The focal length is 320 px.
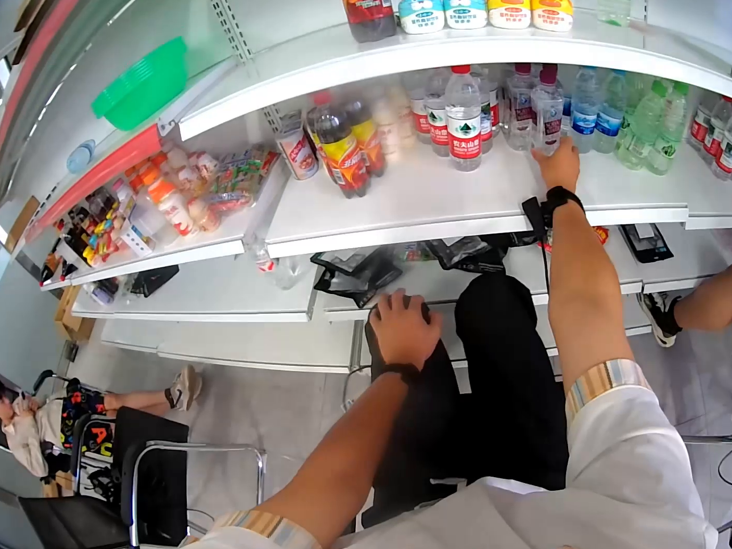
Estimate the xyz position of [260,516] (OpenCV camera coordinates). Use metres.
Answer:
(-0.094, 0.201, 0.200)

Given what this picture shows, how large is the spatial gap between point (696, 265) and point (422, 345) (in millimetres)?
990

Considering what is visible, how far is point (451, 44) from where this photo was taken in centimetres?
27.3

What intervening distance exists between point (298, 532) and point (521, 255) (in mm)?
822

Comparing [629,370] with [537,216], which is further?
[537,216]

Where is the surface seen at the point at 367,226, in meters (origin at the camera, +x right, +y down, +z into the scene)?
(0.003, -0.090, 0.596)

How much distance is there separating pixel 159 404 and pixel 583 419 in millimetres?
1742

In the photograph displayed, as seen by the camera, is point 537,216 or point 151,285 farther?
point 151,285

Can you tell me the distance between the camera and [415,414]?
49.7 cm

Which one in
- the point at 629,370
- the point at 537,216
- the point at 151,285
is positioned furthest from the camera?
the point at 151,285

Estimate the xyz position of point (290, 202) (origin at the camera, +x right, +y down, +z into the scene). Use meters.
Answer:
(-0.173, -0.159, 0.697)

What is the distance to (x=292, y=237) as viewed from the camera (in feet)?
2.070

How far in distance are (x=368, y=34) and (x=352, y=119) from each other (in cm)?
20.6

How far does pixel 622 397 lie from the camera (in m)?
0.184

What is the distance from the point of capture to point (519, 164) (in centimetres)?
58.5

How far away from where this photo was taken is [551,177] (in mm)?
479

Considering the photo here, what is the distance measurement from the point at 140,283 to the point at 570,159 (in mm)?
1649

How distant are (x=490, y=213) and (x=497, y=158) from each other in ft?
0.581

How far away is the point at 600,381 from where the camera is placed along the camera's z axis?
205 mm

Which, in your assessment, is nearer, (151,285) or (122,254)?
(122,254)

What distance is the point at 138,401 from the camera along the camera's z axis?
1.255 meters

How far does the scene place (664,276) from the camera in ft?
2.121

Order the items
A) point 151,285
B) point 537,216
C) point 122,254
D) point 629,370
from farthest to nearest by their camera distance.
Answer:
point 151,285, point 122,254, point 537,216, point 629,370
